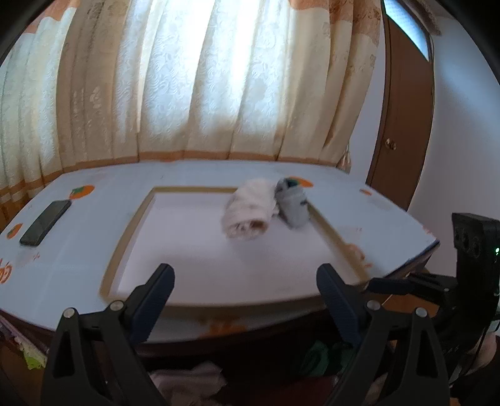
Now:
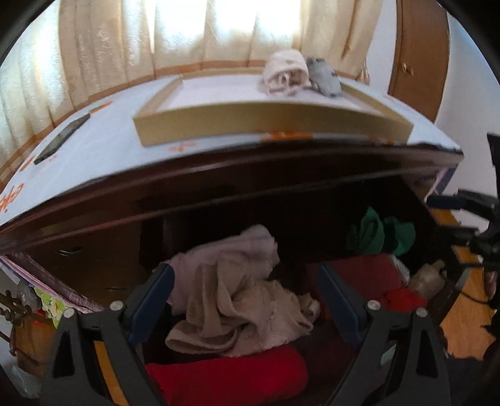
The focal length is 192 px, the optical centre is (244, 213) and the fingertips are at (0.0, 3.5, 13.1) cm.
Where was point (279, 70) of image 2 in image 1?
[239, 220]
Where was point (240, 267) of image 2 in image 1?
[190, 395]
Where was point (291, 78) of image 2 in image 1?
[252, 224]
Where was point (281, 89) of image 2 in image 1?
[242, 234]
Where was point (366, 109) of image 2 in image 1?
[322, 249]
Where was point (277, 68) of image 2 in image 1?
[238, 216]
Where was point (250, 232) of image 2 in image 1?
[200, 368]
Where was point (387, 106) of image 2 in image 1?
[343, 243]
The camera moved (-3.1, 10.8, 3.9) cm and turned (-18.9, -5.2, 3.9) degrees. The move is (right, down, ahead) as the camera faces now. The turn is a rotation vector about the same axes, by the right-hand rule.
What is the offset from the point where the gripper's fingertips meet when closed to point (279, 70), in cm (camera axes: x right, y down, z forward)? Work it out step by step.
Same point in image 1: (239, 220)
Lens distortion: too large to triangulate
Estimated depth ≈ 18.6 cm
Right of the camera ≈ 4.3 cm
Down from the camera ≈ -17.8 cm
Offset = (right, down, depth) - fingertips = (4.3, -17.8, 18.6) - (0.0, 3.5, 13.1) = (4.3, -21.3, 5.5) cm
Would the fingertips close on that exact spot? no
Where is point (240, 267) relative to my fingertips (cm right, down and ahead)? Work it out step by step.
Same point in image 1: (190, 395)
Lens distortion: too large to triangulate
Estimated depth ≈ 16.7 cm
Right of the camera = (x - centre x) * depth / focal length = (240 - 244) * 16.7 / 192 = -0.3 cm
Down from the camera = (y - centre y) * depth / focal length = (267 - 213) * 16.7 / 192 = 4.7 cm
Offset = (right, down, depth) - fingertips = (-0.3, 4.7, 16.7) - (0.0, 3.5, 13.1) = (-0.3, 1.2, 3.6) cm
Would the fingertips close on that exact spot? no
